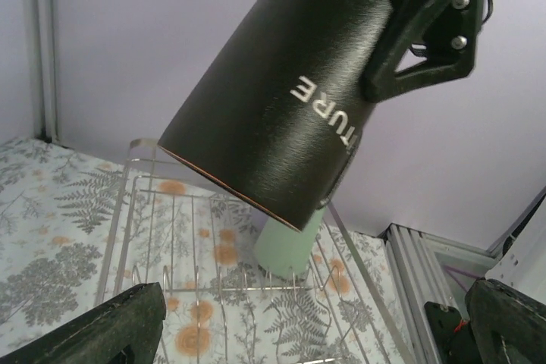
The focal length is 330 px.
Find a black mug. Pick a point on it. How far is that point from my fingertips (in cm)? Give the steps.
Where the fingertips would meet: at (315, 299), depth ≈ 9.5 cm
Black mug: at (264, 129), depth ≈ 13.2 cm
Ahead = object depth - fingertip depth = 13.2 - 9.5 = 3.7 cm
Right of the fingertips ≈ -2.0 cm
Down from the fingertips ≈ -5.5 cm
Straight-line distance = √(ahead² + right² + down²) = √(3.7² + (-2.0)² + (-5.5)²) = 6.9 cm
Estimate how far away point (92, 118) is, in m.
0.61
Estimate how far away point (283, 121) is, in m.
0.13
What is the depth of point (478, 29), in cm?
17.1
